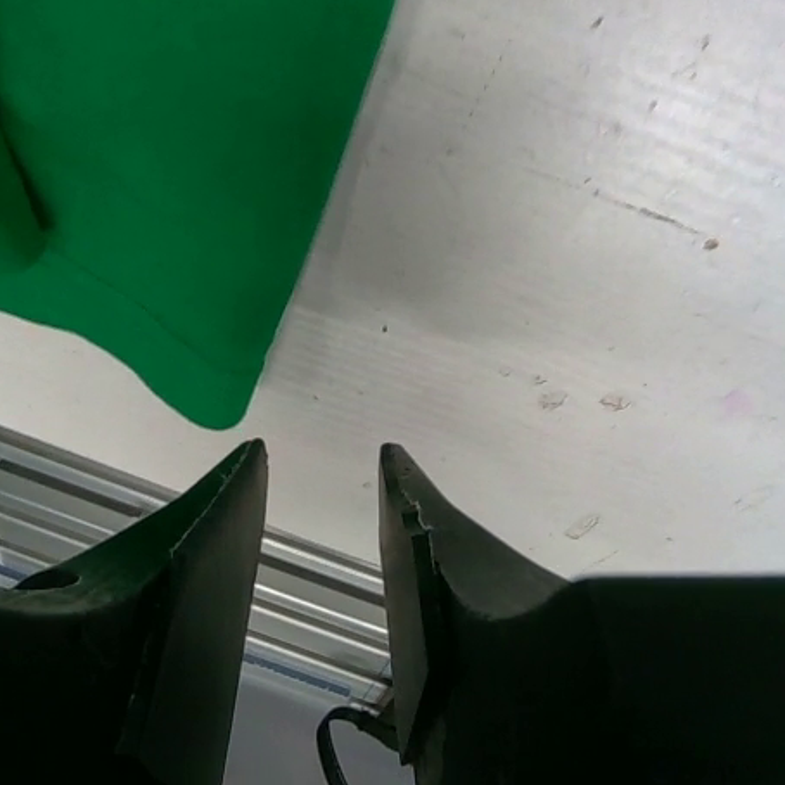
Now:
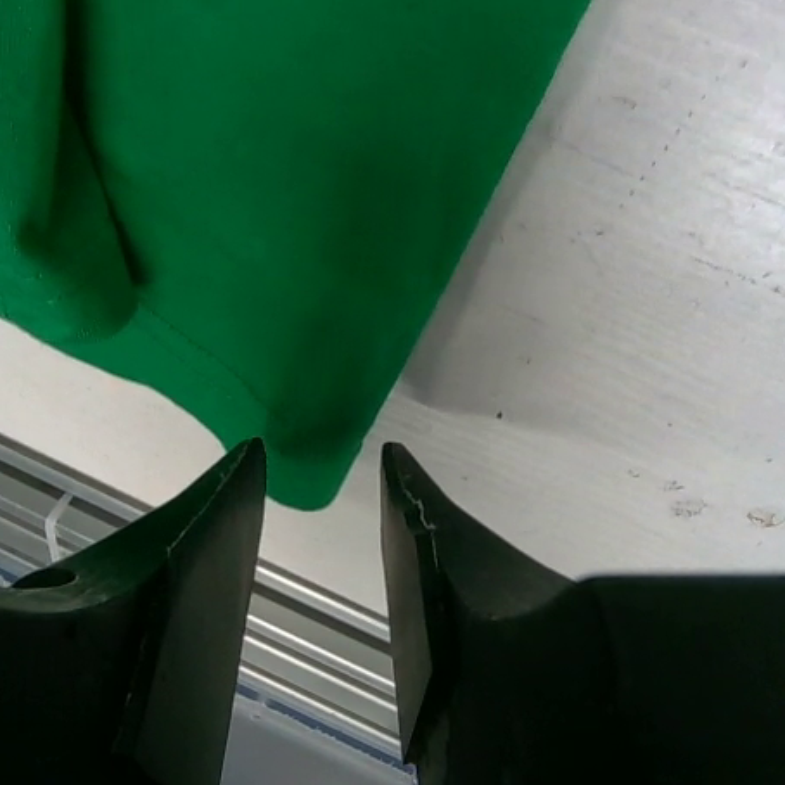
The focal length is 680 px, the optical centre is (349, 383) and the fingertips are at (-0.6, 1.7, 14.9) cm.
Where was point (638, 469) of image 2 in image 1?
[507, 368]
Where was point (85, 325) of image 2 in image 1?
out of view
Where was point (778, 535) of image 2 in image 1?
[627, 416]
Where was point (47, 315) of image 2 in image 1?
out of view
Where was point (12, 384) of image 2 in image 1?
out of view
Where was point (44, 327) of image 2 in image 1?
out of view
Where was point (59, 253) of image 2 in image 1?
out of view
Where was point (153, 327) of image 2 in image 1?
[61, 268]
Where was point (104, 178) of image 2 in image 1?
[3, 124]
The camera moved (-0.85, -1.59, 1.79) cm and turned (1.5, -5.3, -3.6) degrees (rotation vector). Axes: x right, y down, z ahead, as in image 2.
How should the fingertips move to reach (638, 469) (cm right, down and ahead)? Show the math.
Same point in image 1: (507, 368)
Lens distortion: small
Corrected for the turn = (507, 368) rotated by (-1.5, 5.3, 3.6) degrees = (575, 398)
Shift in y = 398 - 469 = -71 px
Pixels from centre = 398 - 383 = 15 px
Depth = (focal length * move down - pixels from centre * move ahead) / shift = (680 * (-1.59) - 15 * 1.79) / (-71) = (-1081.2 - 26.85) / (-71) = -1108.05 / (-71) = 15.6 cm
Right of the camera = (x - centre x) * depth / focal length = (638 - 349) * 15.6 / 680 = 6.6 cm
Down from the camera = (y - centre y) * depth / focal length = (469 - 383) * 15.6 / 680 = 2.0 cm
From the fingertips = (right, down, depth) - fingertips = (6.6, 2.0, 15.6) - (-0.6, 1.7, 14.9) = (7.2, 0.3, 0.7) cm
Between the fingers? no
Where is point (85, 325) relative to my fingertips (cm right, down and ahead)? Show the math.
Same point in image 1: out of view, so can't triangulate
Estimated depth ≈ 14.0 cm
Right of the camera = (x - centre x) * depth / focal length = (85 - 349) * 14.0 / 680 = -5.4 cm
Down from the camera = (y - centre y) * depth / focal length = (325 - 383) * 14.0 / 680 = -1.2 cm
From the fingertips = (right, down, depth) - fingertips = (-5.4, -1.2, 14.0) - (-0.6, 1.7, 14.9) = (-4.8, -2.9, -0.9) cm
Between the fingers? no
